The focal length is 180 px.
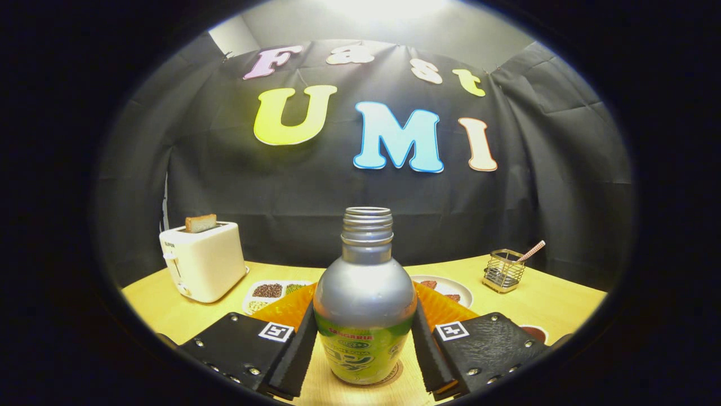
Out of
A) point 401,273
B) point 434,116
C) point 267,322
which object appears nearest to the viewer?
point 267,322

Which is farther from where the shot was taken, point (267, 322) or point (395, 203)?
point (395, 203)

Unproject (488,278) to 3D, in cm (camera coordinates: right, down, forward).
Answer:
(31.3, 20.0, 36.4)

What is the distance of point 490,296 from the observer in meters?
0.298

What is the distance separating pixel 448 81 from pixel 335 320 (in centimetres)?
109.7

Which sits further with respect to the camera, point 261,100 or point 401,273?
point 261,100

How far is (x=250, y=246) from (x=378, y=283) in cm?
60.0

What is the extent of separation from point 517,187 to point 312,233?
939 mm

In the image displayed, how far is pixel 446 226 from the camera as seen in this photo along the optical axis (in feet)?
2.089

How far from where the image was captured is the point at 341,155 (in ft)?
1.863

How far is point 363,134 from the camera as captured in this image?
0.576 metres

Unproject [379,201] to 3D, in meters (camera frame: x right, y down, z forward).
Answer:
(0.044, -0.034, 0.591)

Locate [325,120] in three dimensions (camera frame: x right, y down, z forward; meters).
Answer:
(-0.139, -0.351, 0.555)

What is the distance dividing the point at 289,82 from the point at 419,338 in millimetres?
890

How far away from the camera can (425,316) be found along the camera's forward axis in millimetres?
87

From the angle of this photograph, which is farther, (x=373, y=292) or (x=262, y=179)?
(x=262, y=179)

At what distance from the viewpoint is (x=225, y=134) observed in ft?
1.611

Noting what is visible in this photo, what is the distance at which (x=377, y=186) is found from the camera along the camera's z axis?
589 mm

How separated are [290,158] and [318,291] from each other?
1.807 ft

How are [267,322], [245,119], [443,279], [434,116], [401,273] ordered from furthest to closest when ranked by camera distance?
[434,116] → [245,119] → [443,279] → [401,273] → [267,322]

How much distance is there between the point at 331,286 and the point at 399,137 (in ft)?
2.041

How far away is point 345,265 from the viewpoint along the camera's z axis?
3.98 inches

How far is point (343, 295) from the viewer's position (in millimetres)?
89
